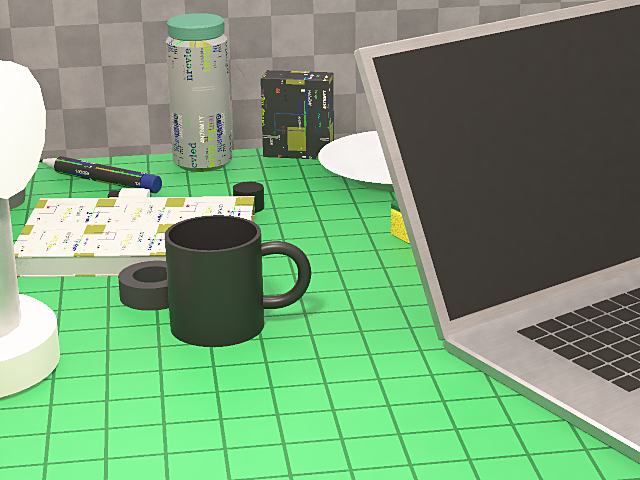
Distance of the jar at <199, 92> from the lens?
132.6 cm
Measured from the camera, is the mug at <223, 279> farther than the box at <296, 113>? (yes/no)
no
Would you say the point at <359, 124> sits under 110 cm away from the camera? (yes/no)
no
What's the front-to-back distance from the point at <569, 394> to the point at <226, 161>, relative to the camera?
45.6 cm
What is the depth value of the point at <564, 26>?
110.1 cm
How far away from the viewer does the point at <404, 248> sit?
117.6 cm
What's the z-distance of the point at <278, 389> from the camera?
94.9 cm
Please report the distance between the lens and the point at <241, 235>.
104.2 cm
